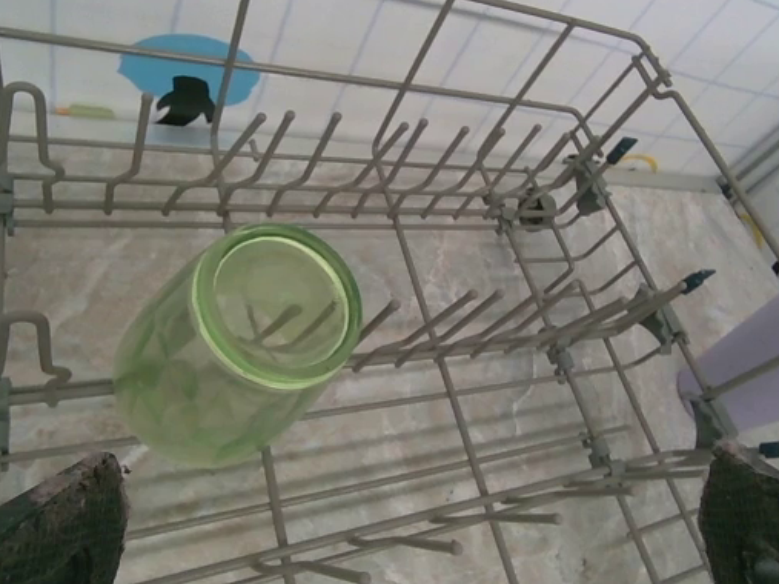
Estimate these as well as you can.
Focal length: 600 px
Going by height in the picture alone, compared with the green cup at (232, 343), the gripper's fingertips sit lower.
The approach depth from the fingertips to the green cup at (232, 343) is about 0.097 m.
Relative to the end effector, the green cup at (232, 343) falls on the left.
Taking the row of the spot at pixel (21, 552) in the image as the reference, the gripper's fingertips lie above it.
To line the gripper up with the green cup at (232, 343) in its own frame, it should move 0.059 m to the left and 0.038 m down.
